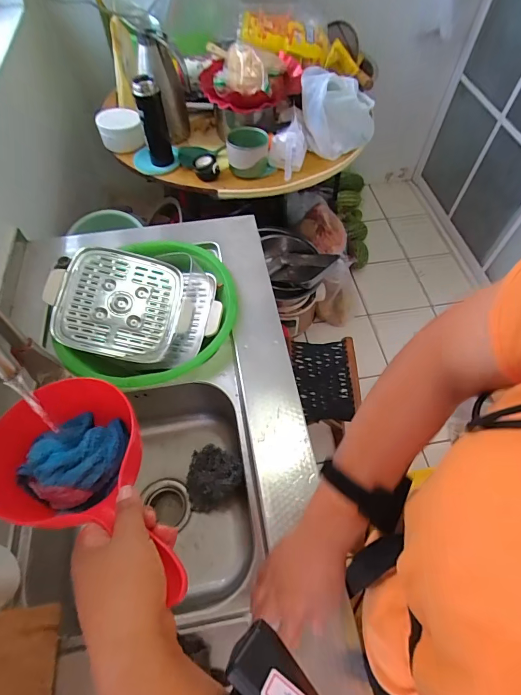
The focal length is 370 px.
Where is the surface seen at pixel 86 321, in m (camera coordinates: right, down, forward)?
(-0.331, -0.050, 0.715)

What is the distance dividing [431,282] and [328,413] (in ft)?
2.72

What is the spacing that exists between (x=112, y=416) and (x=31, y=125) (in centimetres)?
144.9

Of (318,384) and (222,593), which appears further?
(318,384)

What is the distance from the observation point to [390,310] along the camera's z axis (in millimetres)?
1528

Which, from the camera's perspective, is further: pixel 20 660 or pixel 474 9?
pixel 474 9

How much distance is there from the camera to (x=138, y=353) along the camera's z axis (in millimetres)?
732

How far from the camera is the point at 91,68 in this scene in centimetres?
115.0

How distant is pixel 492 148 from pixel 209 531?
155.6 cm

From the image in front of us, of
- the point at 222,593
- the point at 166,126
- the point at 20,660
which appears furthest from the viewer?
the point at 166,126

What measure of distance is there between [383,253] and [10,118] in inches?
59.12

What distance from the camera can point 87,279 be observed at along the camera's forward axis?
2.400 feet

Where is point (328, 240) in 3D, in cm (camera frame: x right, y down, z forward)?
(24.5, -38.5, 135.5)

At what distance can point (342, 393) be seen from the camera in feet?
3.66

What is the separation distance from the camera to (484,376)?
339mm

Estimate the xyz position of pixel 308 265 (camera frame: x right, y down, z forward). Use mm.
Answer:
(168, -291, 1326)

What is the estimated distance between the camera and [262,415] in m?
0.64

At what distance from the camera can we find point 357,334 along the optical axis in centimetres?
151.2

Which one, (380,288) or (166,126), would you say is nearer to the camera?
(166,126)

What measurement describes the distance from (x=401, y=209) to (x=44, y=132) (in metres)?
1.47

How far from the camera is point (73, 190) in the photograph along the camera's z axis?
1.69 meters

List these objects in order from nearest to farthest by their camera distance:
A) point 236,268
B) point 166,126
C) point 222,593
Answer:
point 222,593, point 236,268, point 166,126

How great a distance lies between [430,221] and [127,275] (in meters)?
1.39
